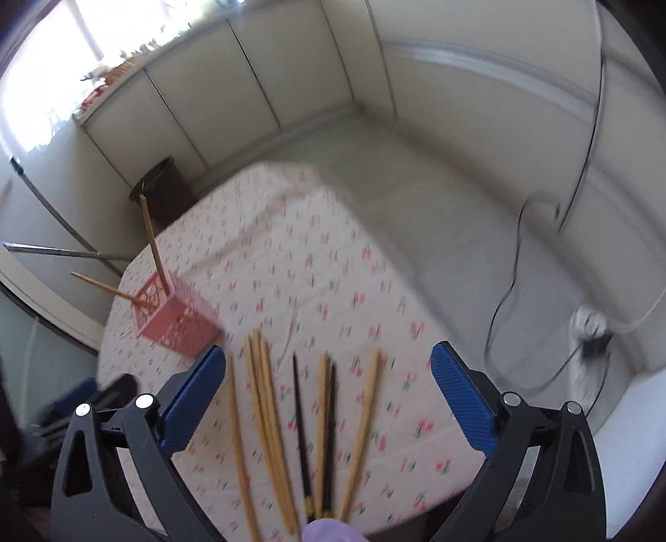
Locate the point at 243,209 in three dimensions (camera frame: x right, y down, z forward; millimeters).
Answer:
(-159, -123, 450)

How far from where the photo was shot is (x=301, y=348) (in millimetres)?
276

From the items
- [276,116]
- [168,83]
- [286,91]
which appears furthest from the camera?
[276,116]

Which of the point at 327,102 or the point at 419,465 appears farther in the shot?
the point at 327,102

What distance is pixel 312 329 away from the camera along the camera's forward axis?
0.28 meters

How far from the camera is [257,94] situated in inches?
36.08

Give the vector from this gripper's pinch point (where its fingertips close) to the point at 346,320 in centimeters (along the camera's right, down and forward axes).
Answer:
(1.8, 1.3, 14.9)

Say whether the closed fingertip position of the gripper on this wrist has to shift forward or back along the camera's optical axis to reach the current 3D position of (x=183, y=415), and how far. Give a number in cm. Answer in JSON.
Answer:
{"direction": "back", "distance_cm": 6.2}

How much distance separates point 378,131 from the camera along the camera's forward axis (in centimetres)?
98.9

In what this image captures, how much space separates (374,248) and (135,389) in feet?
0.98

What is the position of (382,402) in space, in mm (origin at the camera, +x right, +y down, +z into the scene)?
(51, 120, 218)

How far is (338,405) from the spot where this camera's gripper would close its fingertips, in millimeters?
136

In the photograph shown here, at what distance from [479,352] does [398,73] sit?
34.01 inches

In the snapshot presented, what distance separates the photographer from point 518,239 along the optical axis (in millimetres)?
527

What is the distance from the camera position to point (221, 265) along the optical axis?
1.292 feet

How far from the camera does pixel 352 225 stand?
35.5 cm

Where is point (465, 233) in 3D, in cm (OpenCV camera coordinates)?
(35.3, -11.0, 58.9)

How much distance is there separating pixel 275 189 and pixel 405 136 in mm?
737

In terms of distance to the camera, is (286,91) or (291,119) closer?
(286,91)

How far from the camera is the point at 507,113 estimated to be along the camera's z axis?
14.80 inches

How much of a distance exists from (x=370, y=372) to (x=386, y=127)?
109.3 centimetres

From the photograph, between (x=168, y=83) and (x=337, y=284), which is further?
(x=168, y=83)

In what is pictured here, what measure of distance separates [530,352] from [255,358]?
1.683 ft

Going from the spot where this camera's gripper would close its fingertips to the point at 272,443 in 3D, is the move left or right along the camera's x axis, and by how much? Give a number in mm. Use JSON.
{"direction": "left", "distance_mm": 59}

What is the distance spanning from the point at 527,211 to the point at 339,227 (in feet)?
1.71

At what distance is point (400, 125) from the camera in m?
0.89

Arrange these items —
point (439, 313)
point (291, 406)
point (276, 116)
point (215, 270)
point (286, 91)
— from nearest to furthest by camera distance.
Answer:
point (291, 406), point (215, 270), point (439, 313), point (286, 91), point (276, 116)
